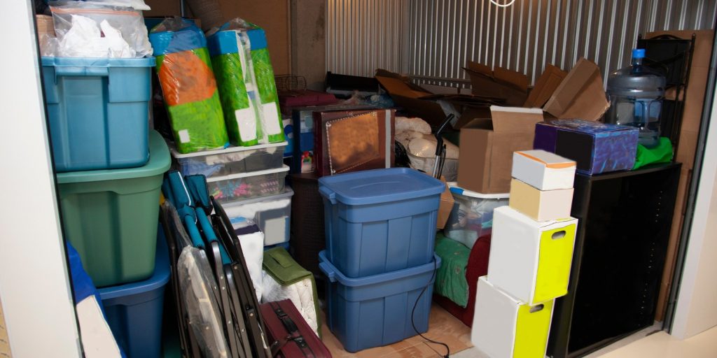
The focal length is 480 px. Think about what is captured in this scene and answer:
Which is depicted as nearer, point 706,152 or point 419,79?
point 706,152

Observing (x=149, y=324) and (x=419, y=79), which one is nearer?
(x=149, y=324)

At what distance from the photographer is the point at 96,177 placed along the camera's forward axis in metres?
1.60

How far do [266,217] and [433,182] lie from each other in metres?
0.99

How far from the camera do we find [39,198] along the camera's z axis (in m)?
1.22

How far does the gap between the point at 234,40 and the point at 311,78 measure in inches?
97.7

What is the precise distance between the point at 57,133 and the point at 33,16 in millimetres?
508

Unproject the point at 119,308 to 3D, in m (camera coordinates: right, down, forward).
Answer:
(-0.90, 0.49, 1.80)

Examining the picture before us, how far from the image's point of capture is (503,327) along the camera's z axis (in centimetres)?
214

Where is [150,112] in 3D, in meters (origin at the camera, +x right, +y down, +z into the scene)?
(-1.12, -0.36, 2.58)

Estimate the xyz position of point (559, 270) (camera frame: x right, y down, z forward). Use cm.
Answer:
(87, 40, 206)

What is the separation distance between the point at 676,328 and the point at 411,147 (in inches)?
69.4

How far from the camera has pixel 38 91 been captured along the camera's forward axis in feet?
3.86

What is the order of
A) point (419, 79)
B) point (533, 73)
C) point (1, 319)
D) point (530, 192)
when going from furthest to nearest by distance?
point (419, 79), point (533, 73), point (530, 192), point (1, 319)

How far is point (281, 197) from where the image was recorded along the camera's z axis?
2.80 m

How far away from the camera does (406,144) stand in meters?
3.23

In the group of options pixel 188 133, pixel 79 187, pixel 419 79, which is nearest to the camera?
pixel 79 187

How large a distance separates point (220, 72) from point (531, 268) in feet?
5.89

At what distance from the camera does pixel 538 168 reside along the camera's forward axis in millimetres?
1924

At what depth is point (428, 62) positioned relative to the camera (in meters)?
5.05

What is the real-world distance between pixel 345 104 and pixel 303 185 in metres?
0.81

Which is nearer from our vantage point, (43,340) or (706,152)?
(43,340)

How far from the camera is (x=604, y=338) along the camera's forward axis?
7.98 feet
